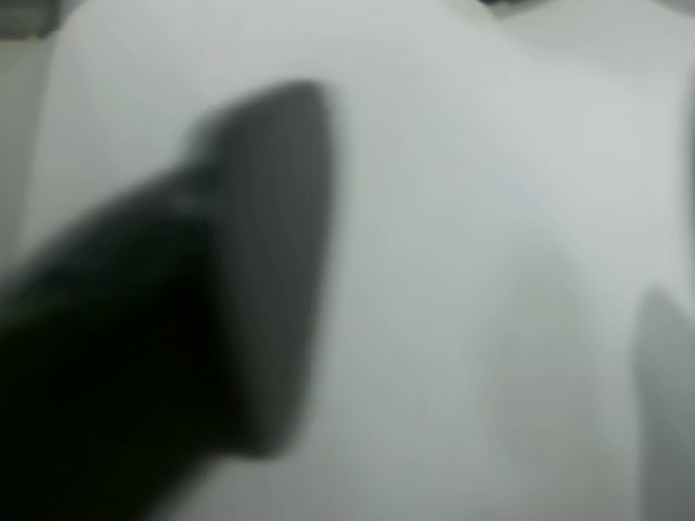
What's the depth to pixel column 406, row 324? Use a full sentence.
Along the camera's viewing axis, pixel column 406, row 324 is 25 cm out.
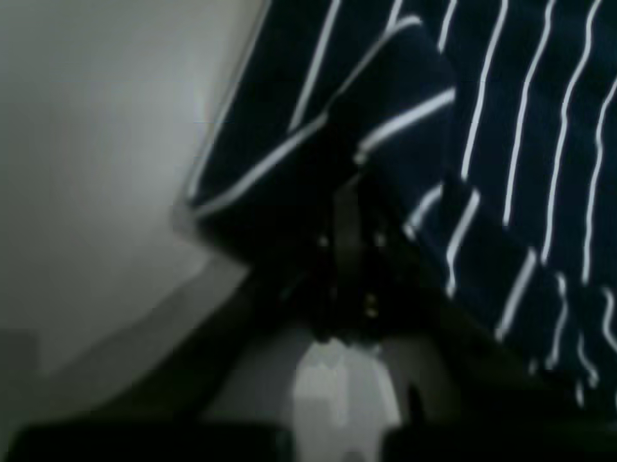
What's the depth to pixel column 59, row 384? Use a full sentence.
Along the camera's viewing axis, pixel column 59, row 384 is 11 cm out.
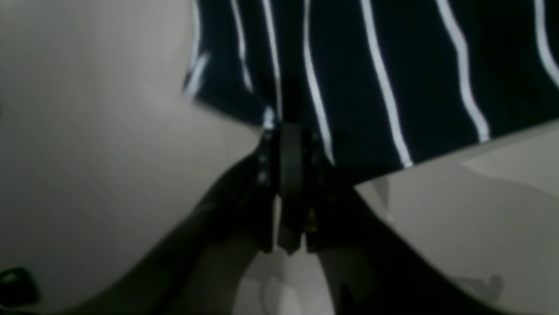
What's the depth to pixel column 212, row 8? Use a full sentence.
Along the camera's viewing axis, pixel column 212, row 8 is 19 cm out.
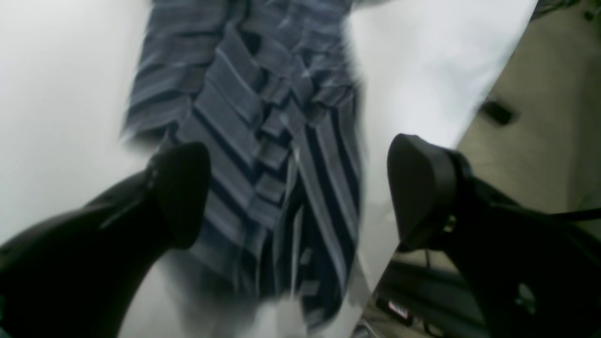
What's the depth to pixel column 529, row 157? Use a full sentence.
Along the camera's viewing axis, pixel column 529, row 157 is 128 cm out.
